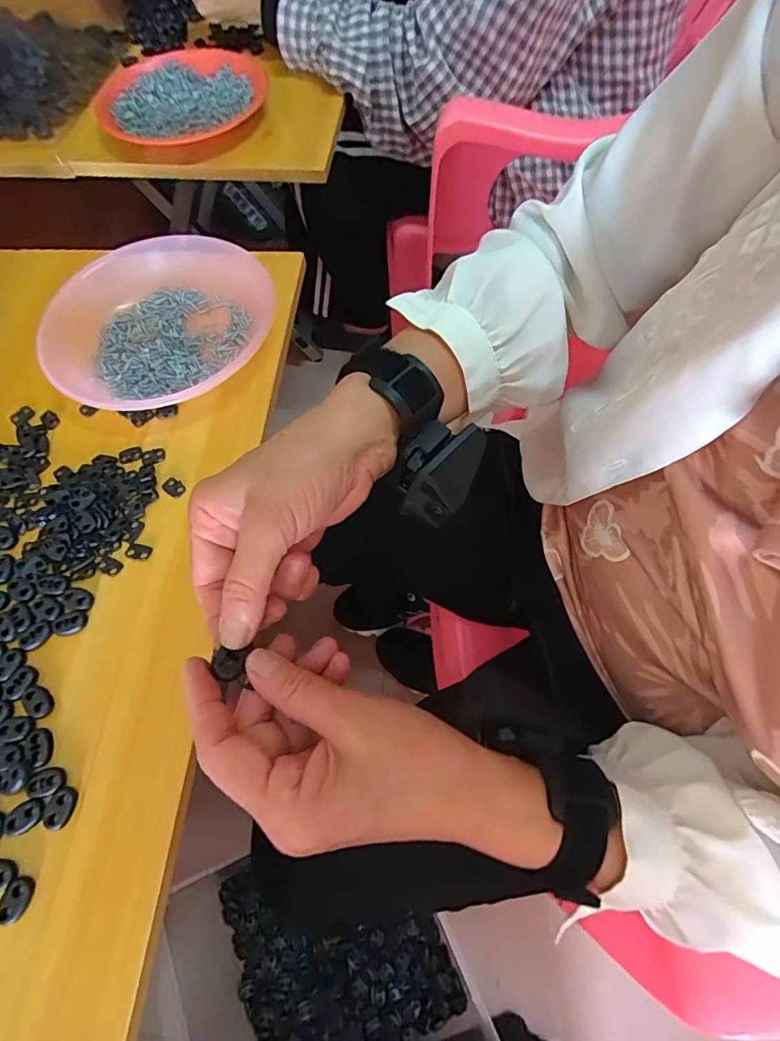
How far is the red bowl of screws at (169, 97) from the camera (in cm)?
60.8
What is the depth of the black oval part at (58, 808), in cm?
29.4
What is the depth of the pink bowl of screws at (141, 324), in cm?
43.9
